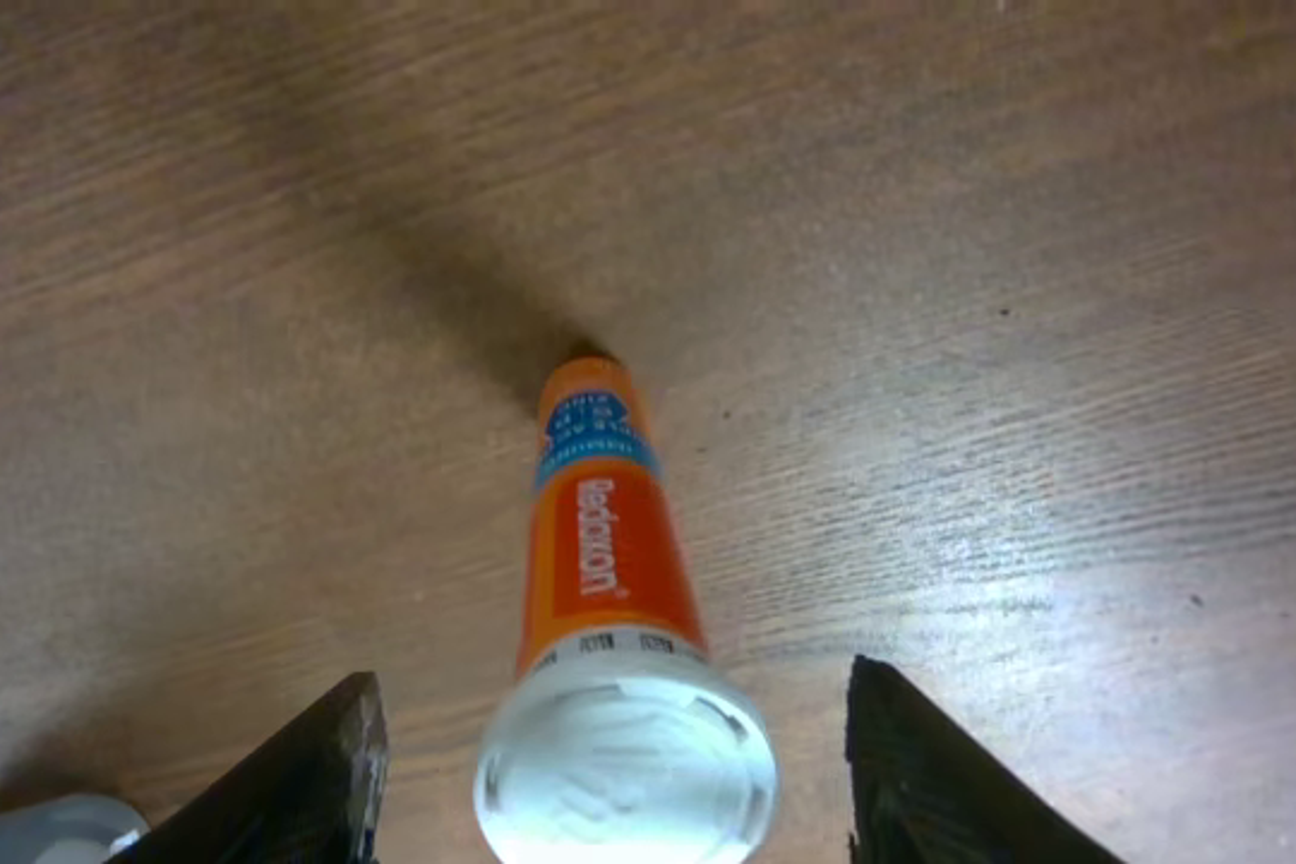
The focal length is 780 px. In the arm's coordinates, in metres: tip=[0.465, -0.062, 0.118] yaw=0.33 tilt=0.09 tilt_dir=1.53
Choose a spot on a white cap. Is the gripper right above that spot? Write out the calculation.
White cap: at (627, 778)
Spot straight below the gripper: (584, 715)
Error right in the picture ≈ 0.004 m
Error up in the picture ≈ 0.001 m
Picture right, in the arm's axes = (cos(yaw), sin(yaw)) = (cos(0.33), sin(0.33)) = (0.946, 0.324)
Picture up, in the arm's axes = (-sin(yaw), cos(yaw)) = (-0.324, 0.946)
Move = error right * picture right + error up * picture up = 0.004 * (0.946, 0.324) + 0.001 * (-0.324, 0.946) = (0.003, 0.002) m
New position = tip + move = (0.465, -0.062) + (0.003, 0.002) = (0.468, -0.060) m
Length of the move = sqrt(0.003^2 + 0.002^2) = 0.004 m
Lined up (within 0.02 m)? 0.004 < 0.02, so yes
